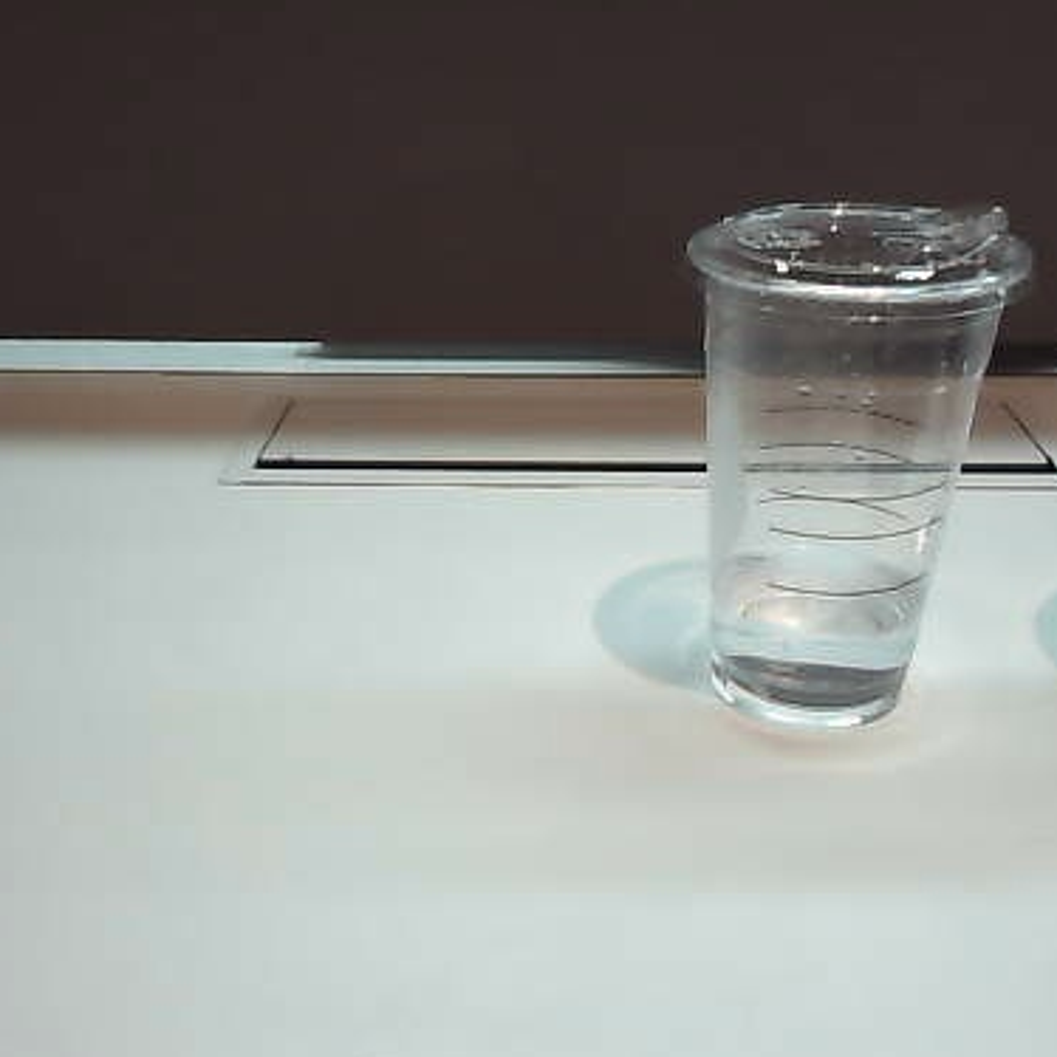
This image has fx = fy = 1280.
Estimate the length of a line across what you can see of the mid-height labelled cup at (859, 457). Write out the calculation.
Actual size ≈ 16.1 cm
Edge pixels: (859, 204), (859, 722)
Size in the image = 722 - 204 = 518 px
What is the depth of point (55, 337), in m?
0.71
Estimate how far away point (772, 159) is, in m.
0.63
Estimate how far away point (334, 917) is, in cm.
34.3
